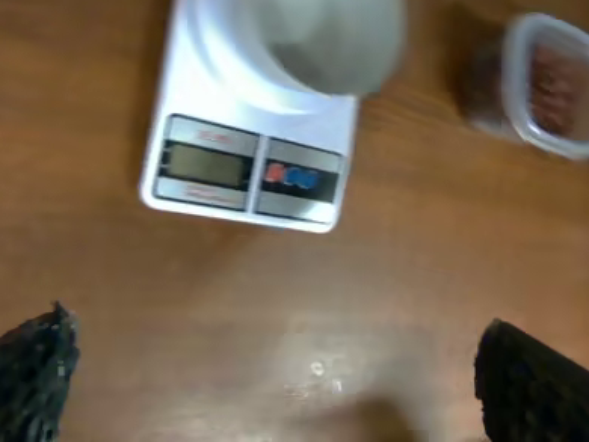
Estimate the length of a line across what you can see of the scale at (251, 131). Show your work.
Real span: about 13.7 cm
Opposite edges: (168, 43), (380, 82)
Span in the image = sqrt((380 - 168)^2 + (82 - 43)^2) = 216 px
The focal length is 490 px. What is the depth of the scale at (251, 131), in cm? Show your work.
Depth = focal length * real span / span in the image = 490 * 13.7 / 216 = 31.1 cm
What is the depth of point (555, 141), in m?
0.416
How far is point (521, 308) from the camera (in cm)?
51.7
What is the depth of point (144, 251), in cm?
31.6
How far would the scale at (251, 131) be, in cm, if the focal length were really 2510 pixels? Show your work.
Depth = focal length * real span / span in the image = 2510 * 13.7 / 216 = 159.2 cm
